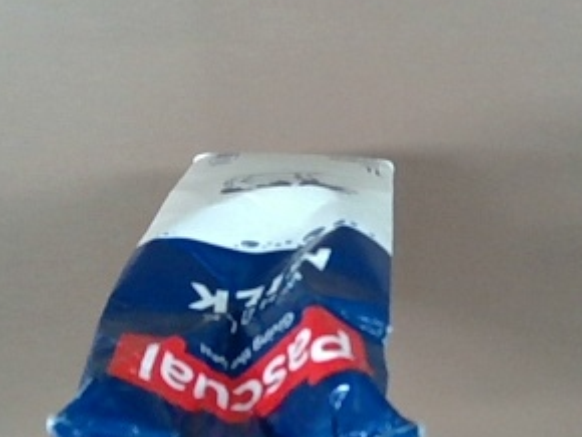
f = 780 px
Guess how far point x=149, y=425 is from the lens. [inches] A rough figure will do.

5 in

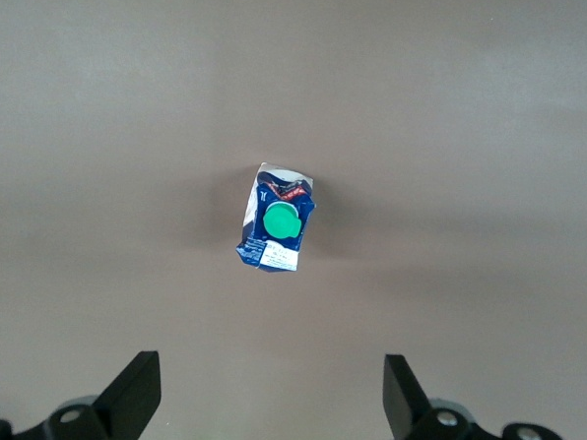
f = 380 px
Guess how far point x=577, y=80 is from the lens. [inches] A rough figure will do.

20 in

